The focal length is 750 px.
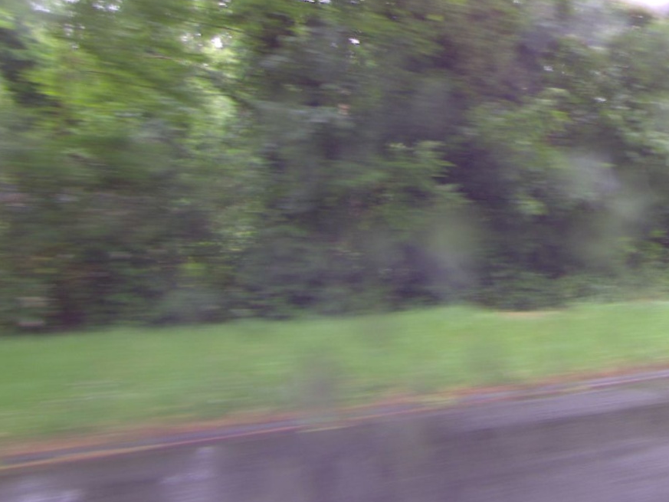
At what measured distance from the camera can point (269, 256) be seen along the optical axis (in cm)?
1369

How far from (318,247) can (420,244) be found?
7.83ft

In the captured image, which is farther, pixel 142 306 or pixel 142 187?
pixel 142 187

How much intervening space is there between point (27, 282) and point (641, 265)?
36.2ft

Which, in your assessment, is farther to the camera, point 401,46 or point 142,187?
point 142,187

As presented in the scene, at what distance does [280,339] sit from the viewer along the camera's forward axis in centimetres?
714

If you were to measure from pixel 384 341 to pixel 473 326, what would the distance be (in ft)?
4.60

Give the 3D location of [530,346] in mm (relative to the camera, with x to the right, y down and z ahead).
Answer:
(1818, 851, 6848)

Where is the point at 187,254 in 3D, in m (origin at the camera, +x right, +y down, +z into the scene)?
(-2.51, 0.06, 13.65)

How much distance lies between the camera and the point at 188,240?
14.5m

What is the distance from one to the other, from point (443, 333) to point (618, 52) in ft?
32.1

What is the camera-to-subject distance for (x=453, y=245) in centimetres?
1391

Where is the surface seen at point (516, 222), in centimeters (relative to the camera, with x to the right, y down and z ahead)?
(369, -55, 1495)

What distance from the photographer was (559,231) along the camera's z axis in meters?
15.4

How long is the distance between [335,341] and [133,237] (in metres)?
7.13

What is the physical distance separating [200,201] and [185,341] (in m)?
6.99

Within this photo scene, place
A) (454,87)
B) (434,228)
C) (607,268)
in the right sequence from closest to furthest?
(434,228) < (607,268) < (454,87)

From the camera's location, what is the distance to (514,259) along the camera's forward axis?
15085 millimetres

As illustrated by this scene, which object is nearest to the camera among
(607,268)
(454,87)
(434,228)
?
(434,228)

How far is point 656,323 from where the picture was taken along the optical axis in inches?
307

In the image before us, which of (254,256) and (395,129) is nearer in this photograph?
(254,256)

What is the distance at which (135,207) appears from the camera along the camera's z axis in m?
13.7

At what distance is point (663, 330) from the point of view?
7.51m
